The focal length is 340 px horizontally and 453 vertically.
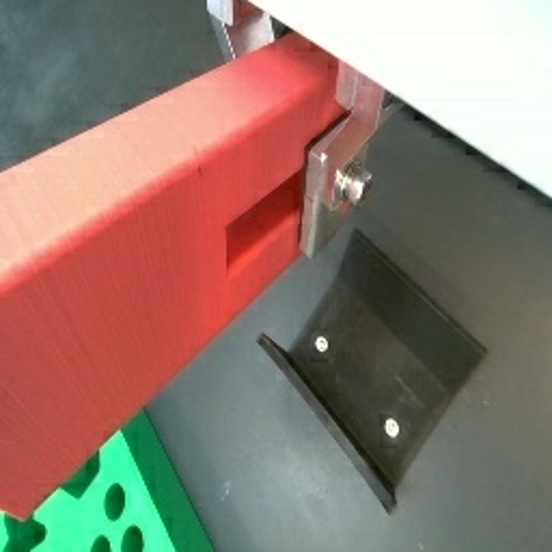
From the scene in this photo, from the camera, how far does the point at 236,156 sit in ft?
0.32

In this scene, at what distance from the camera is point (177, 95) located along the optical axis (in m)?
0.10

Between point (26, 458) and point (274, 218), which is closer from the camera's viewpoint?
point (26, 458)

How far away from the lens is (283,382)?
31.3 centimetres

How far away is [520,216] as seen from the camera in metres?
0.28

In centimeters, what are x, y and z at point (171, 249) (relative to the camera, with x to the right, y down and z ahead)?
(-2.7, -0.6, 9.4)

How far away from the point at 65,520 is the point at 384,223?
0.35 meters

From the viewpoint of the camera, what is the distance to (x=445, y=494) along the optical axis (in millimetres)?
253

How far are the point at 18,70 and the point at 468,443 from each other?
0.48 m

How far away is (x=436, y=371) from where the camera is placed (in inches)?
10.46

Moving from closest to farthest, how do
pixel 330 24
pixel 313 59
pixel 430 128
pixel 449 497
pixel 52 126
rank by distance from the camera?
pixel 330 24 → pixel 313 59 → pixel 449 497 → pixel 430 128 → pixel 52 126

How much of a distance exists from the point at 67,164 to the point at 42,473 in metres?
0.06

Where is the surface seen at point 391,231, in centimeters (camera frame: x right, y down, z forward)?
(11.4, -3.3, 31.4)

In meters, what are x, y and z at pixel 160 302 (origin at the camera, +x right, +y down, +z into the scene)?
(-0.032, 0.005, 0.099)

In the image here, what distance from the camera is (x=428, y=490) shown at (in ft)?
0.84

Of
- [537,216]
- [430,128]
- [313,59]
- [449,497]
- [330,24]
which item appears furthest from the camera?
[430,128]

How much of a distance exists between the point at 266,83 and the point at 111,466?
0.29m

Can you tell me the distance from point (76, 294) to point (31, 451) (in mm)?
37

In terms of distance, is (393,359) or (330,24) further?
(393,359)

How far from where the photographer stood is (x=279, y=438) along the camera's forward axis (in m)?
0.30

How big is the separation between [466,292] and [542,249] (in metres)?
0.06

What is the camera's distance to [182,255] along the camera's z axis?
0.321 feet

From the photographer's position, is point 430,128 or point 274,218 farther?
point 430,128
